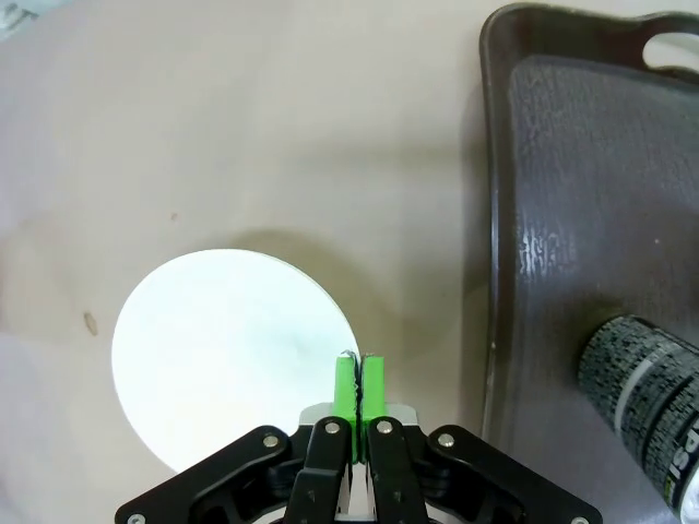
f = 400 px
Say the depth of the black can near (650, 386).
Approximately 112 mm

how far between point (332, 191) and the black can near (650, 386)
Approximately 163 mm

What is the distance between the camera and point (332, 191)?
Approximately 188 mm

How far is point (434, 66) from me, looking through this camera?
Approximately 173 mm

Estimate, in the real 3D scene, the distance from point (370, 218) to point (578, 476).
Approximately 199 mm

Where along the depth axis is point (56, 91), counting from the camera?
Approximately 197 mm

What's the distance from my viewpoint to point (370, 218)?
Approximately 188 mm

